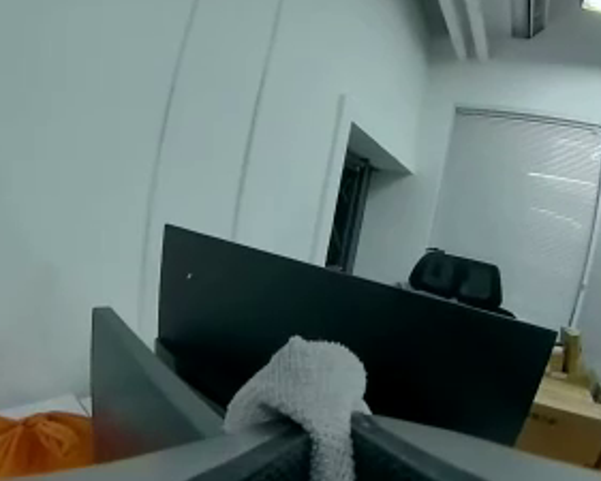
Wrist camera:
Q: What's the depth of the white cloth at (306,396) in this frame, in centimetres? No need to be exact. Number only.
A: 9
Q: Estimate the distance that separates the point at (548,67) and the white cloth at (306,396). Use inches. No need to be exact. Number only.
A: 117
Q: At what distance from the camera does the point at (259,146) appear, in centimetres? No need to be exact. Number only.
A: 113
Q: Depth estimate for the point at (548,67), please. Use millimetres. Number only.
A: 1936
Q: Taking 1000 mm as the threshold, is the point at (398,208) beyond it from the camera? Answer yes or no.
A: Yes.
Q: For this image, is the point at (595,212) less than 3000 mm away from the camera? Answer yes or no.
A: Yes.
